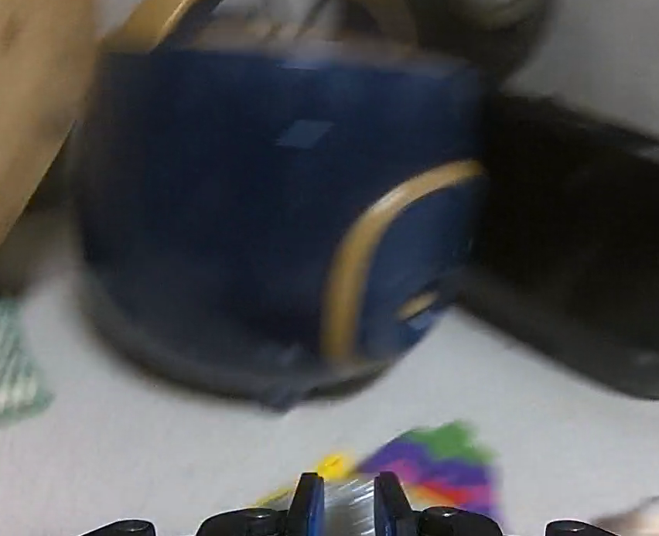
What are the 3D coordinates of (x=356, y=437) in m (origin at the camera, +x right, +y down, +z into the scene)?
(0.014, 0.091, 0.299)

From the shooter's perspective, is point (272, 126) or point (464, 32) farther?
point (464, 32)

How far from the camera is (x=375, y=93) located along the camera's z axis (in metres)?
0.232

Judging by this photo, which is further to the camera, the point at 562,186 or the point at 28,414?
the point at 562,186

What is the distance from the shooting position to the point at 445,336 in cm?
41.8

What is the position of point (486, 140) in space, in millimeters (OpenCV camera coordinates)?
(112, -94, 399)

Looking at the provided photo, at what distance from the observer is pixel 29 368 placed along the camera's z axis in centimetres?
28.6

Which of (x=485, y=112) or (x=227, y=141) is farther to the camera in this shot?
(x=485, y=112)

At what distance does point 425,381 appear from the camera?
0.359 metres

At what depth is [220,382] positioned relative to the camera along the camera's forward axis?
0.942 feet

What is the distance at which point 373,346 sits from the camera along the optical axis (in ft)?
0.903

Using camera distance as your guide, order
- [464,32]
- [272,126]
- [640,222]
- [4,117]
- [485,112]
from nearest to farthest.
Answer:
[272,126], [4,117], [640,222], [485,112], [464,32]

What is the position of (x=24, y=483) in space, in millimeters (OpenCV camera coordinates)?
(-146, 97, 230)

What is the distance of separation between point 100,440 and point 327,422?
12.3 centimetres

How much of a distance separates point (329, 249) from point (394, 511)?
145 mm

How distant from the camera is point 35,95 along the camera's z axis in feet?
0.920

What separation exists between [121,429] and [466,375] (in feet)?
0.725

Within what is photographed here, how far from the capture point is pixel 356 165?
0.236 m

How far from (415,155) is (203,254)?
0.102m

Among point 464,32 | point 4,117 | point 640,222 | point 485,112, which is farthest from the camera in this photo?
point 464,32

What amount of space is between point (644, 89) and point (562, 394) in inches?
16.38

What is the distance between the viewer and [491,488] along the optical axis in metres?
0.226

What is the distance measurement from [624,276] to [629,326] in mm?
34
